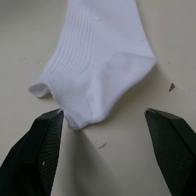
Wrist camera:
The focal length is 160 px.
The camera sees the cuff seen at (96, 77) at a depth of 11.8 cm.
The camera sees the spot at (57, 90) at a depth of 11.9 cm.
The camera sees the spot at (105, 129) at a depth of 10.3 cm.
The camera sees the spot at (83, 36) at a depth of 15.1 cm.
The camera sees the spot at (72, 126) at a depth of 10.7 cm.
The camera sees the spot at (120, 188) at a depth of 8.7 cm.
